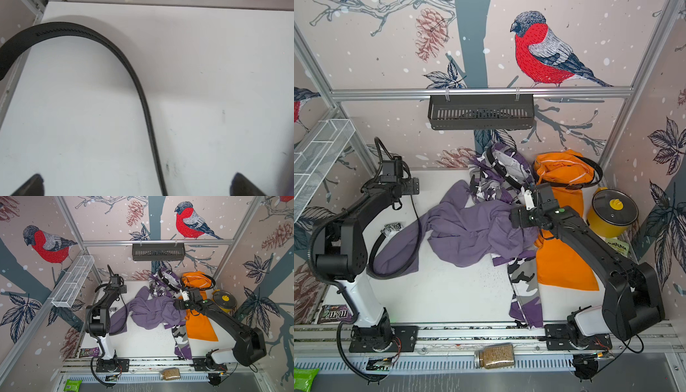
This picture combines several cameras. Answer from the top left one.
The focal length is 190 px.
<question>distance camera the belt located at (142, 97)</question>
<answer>9.6 in.</answer>
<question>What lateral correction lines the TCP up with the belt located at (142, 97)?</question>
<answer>Right 0.3 in.</answer>
